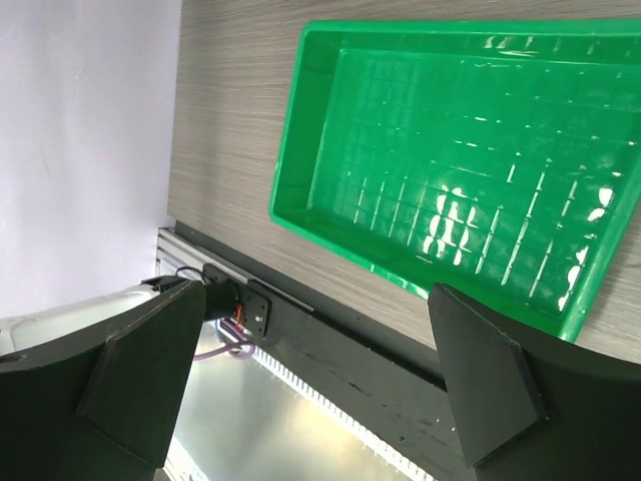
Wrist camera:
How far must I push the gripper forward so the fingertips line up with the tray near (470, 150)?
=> About 0.241 m.
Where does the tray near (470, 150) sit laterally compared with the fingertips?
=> 0.151 m to the right.
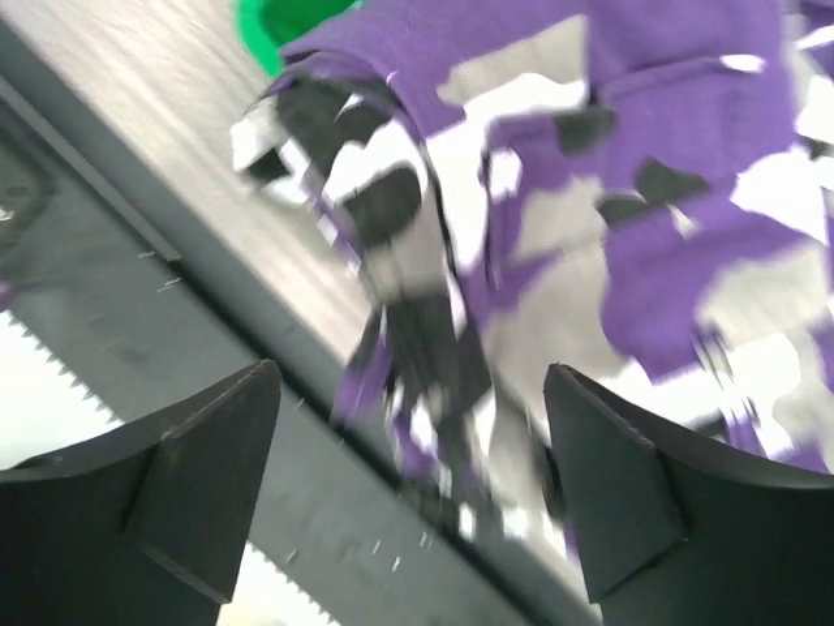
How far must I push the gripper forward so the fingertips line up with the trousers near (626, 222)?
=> About 0.084 m.
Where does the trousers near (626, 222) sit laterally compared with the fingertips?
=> 0.089 m to the right.
